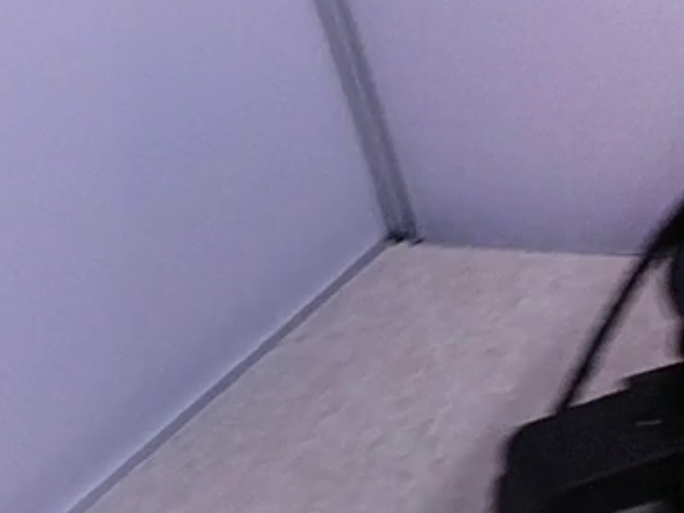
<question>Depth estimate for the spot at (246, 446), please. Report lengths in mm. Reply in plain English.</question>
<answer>In this image, the depth of the spot at (246, 446) is roughly 601 mm.</answer>
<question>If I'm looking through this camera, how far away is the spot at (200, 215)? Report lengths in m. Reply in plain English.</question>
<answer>From the lens, the spot at (200, 215) is about 0.720 m away.</answer>
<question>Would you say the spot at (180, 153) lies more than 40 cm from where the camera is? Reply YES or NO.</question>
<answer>YES</answer>
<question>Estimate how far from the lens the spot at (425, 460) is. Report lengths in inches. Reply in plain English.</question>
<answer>The spot at (425, 460) appears at a camera distance of 20.6 in.</answer>
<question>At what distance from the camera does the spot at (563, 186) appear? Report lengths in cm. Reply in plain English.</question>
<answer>Seen from the camera, the spot at (563, 186) lies at a depth of 79.0 cm.</answer>
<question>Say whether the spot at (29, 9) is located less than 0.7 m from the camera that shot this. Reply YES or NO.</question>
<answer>YES</answer>
